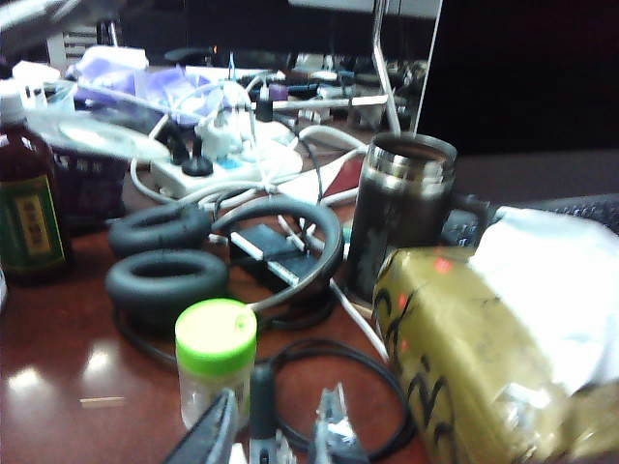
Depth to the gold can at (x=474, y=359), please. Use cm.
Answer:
26.4cm
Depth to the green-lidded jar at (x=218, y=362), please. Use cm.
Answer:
26.5cm
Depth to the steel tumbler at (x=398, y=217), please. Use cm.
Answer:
37.6cm
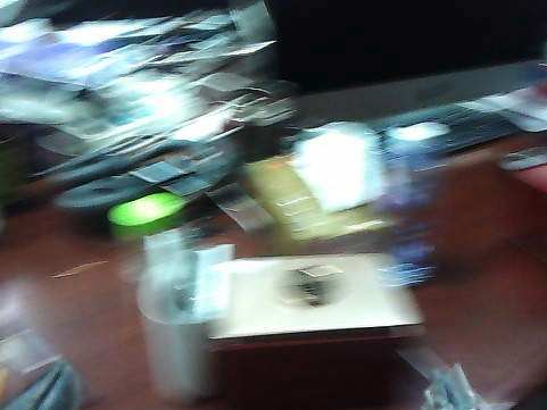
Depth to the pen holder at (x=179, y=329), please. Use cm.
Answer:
42.0cm
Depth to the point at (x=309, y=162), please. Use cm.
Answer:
64.7cm
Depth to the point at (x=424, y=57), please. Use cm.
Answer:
81.0cm
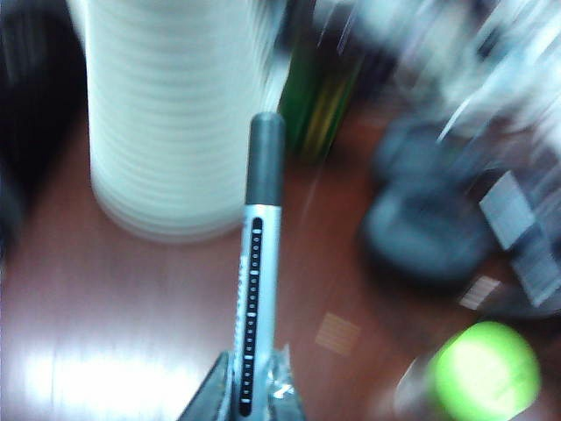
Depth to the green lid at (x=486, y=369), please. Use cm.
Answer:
23.4cm
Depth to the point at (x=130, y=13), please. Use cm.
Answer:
22.0cm
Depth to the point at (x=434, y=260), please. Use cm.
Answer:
30.0cm
